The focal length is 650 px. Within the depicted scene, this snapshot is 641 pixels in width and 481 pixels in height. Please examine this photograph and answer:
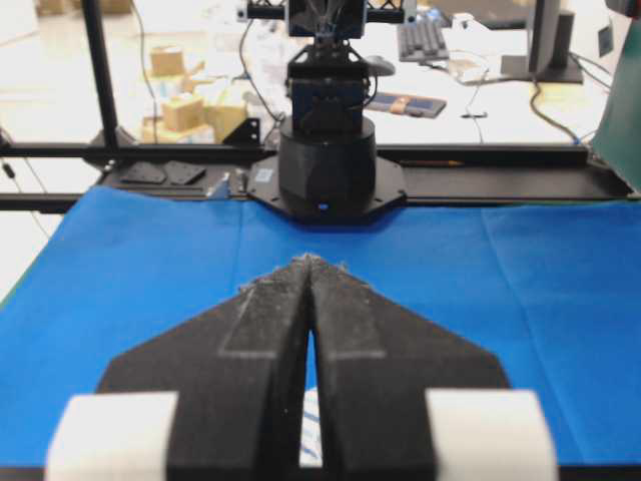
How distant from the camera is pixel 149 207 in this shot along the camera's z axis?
800mm

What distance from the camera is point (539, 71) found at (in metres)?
1.382

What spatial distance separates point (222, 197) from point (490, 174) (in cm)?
37.1

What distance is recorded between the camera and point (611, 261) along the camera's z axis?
2.311 feet

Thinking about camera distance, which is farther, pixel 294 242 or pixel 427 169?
pixel 427 169

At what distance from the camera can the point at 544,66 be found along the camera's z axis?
138.4 cm

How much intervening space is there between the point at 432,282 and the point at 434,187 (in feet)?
0.755

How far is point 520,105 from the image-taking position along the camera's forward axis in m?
1.204

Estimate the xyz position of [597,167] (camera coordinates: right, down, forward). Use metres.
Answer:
(0.399, -0.117, 0.924)

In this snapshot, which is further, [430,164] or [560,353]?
[430,164]

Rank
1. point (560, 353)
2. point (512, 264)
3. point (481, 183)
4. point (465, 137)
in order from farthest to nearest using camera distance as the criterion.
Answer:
point (465, 137), point (481, 183), point (512, 264), point (560, 353)

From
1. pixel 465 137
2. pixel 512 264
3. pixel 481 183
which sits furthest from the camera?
pixel 465 137

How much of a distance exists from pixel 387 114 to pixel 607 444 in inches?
30.97

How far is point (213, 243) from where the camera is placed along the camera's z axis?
0.737 metres

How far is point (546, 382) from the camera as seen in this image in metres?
0.546

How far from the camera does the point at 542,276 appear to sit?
0.681 metres

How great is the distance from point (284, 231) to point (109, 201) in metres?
0.226

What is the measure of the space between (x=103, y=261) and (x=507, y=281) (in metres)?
0.429

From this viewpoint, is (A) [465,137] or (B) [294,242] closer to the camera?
(B) [294,242]

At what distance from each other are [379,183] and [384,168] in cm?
4.8

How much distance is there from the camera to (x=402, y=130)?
3.637 feet

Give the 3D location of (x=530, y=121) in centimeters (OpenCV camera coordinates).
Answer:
(37.2, -22.3, 113.2)

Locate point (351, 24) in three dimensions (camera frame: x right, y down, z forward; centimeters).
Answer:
(3.7, -24.1, 69.5)
